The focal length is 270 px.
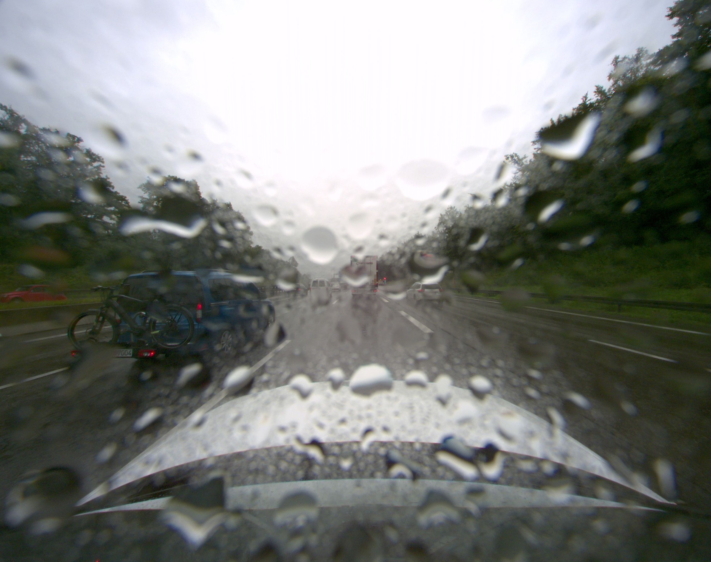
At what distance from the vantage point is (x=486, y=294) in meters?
24.8

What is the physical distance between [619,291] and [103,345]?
20.3 metres

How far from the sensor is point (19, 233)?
4105 centimetres

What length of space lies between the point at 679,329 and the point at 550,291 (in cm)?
1128

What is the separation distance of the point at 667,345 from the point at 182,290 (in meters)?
10.1

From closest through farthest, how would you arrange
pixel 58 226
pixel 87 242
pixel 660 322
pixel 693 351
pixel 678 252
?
pixel 693 351 < pixel 660 322 < pixel 678 252 < pixel 58 226 < pixel 87 242

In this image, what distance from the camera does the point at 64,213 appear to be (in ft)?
148

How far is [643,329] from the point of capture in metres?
8.19

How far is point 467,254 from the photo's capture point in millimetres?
45944

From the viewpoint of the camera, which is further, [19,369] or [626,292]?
[626,292]

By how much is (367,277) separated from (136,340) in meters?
21.5

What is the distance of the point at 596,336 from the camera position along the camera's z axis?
698 cm

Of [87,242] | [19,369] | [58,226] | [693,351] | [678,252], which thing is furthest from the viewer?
[87,242]

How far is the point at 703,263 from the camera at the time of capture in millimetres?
13346

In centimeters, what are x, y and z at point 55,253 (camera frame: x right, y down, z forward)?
(-4757, -404, 4154)

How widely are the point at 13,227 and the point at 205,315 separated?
175 ft

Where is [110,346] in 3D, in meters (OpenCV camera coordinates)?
(-3.58, 0.96, 3.81)

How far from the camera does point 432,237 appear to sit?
5278 cm

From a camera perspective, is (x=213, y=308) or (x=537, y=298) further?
(x=537, y=298)

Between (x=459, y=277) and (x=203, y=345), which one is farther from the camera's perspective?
(x=459, y=277)

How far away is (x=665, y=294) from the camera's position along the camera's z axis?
465 inches

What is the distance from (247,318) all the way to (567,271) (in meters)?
24.2

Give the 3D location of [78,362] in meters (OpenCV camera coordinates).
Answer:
(-3.89, 1.13, 3.67)
